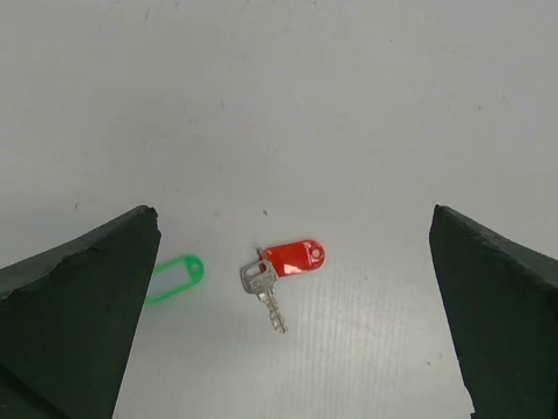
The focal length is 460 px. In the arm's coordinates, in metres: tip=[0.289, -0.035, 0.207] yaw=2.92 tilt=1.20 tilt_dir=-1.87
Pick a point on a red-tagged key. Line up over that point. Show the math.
Red-tagged key: pixel (303, 255)
Spot straight below the gripper: (245, 263)
Error right in the image ~ 0.042 m
Error up in the image ~ 0.006 m
Image right, in the arm's axes = (cos(yaw), sin(yaw)) = (cos(2.92), sin(2.92)) = (-0.976, 0.220)
Image up, in the arm's axes = (-sin(yaw), cos(yaw)) = (-0.220, -0.976)
Move = error right * image right + error up * image up = 0.042 * (-0.976, 0.220) + 0.006 * (-0.220, -0.976) = (-0.042, 0.003) m
Target = tip + move = (0.289, -0.035) + (-0.042, 0.003) = (0.247, -0.032) m
Length of the move = sqrt((-0.042)**2 + 0.003**2) = 0.042 m
Lined up already (within 0.02 m)? 0.042 >= 0.02, so no
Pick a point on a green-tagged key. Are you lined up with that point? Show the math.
Green-tagged key: pixel (182, 273)
Spot straight below the gripper: (245, 263)
Error right in the image ~ -0.043 m
Error up in the image ~ -0.008 m
Image right, in the arm's axes = (cos(yaw), sin(yaw)) = (cos(2.92), sin(2.92)) = (-0.976, 0.220)
Image up, in the arm's axes = (-sin(yaw), cos(yaw)) = (-0.220, -0.976)
Move = error right * image right + error up * image up = -0.043 * (-0.976, 0.220) + (-0.008) * (-0.220, -0.976) = (0.044, -0.002) m
Target = tip + move = (0.289, -0.035) + (0.044, -0.002) = (0.333, -0.037) m
Length of the move = sqrt(0.044**2 + (-0.002)**2) = 0.044 m
Lined up (within 0.02 m)? 0.044 >= 0.02, so no
